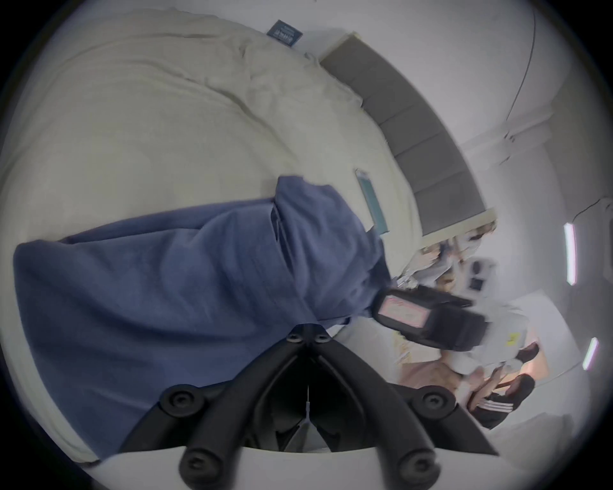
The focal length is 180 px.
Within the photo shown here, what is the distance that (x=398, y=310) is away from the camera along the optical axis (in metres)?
0.133

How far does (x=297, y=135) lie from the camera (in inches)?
10.65

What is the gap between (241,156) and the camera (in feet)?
0.600

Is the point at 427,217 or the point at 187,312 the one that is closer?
the point at 187,312

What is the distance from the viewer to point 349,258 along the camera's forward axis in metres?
0.179

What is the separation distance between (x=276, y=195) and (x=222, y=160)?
7.4 cm

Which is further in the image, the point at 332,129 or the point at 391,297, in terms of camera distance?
the point at 332,129

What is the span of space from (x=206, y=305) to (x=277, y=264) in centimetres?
6.3

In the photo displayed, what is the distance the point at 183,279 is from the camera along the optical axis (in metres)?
0.109

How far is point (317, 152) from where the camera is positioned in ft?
0.984

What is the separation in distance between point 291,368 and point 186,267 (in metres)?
0.098

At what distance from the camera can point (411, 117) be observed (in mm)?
518

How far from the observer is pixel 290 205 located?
6.52 inches

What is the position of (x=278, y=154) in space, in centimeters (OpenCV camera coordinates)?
(-3.8, -12.4, 22.6)

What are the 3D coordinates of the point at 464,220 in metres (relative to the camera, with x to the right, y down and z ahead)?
(0.565, -0.089, 0.492)

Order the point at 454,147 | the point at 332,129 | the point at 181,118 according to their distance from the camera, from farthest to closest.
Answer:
the point at 454,147
the point at 332,129
the point at 181,118

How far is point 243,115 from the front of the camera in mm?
196

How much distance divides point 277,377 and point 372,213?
38.0 centimetres

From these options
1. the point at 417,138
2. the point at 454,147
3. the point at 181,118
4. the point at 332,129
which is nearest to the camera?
the point at 181,118

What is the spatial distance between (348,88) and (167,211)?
35.30 inches

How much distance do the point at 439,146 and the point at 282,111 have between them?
1.924 ft

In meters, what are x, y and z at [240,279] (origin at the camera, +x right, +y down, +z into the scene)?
(-0.050, 0.026, 0.130)

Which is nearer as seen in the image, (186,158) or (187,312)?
(187,312)
